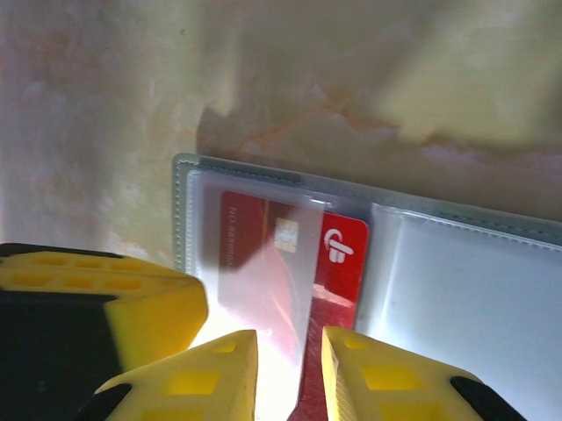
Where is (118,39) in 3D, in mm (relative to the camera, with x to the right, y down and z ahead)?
(-76, -79, 155)

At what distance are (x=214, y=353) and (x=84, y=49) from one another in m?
0.169

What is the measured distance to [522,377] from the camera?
0.086 meters

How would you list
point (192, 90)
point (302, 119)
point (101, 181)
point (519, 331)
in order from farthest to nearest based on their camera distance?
point (101, 181)
point (192, 90)
point (302, 119)
point (519, 331)

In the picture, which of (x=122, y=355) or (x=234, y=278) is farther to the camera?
(x=234, y=278)

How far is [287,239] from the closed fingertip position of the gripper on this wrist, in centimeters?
3.5

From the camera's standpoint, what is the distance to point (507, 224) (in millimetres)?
85

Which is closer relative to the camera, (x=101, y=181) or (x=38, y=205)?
(x=101, y=181)

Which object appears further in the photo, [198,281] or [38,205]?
[38,205]

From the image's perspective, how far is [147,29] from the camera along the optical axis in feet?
0.473

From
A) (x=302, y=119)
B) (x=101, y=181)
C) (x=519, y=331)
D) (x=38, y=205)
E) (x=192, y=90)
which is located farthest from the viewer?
(x=38, y=205)

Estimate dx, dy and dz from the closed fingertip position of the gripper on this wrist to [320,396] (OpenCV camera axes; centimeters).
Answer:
(1.2, 3.0, 2.8)

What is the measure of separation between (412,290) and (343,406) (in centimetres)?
4.4

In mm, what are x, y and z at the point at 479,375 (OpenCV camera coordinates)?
(53, 45, 91)

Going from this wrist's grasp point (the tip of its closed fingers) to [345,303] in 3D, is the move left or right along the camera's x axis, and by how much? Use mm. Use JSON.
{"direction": "right", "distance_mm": 18}

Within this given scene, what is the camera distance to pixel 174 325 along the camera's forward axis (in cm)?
10.8

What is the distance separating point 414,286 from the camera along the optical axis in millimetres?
96

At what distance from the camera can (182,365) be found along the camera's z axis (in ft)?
0.233

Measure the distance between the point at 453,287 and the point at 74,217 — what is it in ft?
0.687

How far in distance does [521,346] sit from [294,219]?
7.0 centimetres

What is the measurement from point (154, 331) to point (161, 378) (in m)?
0.037

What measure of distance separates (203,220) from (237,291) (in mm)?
31

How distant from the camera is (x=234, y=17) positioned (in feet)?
0.395

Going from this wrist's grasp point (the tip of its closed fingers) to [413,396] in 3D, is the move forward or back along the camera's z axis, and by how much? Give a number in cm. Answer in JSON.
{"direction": "back", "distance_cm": 3.4}

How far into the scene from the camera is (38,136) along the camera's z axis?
212mm

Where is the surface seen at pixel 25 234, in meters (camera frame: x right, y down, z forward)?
(-0.190, 0.017, 0.250)

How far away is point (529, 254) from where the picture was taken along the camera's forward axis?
81mm
